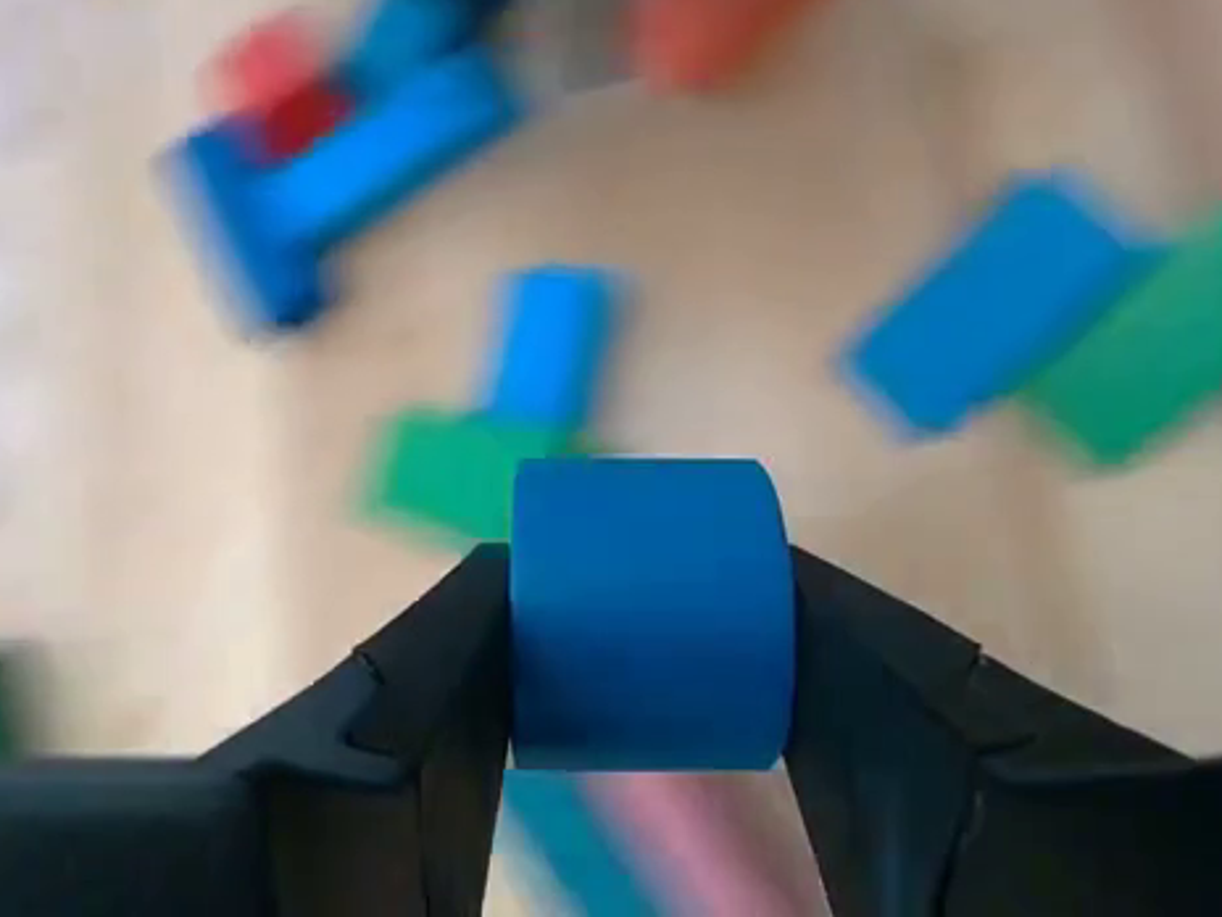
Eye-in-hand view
How wide is the small blue block at (1004, 301) where the fingers would close on it? Measure in inches.
Approx. 1.3in.
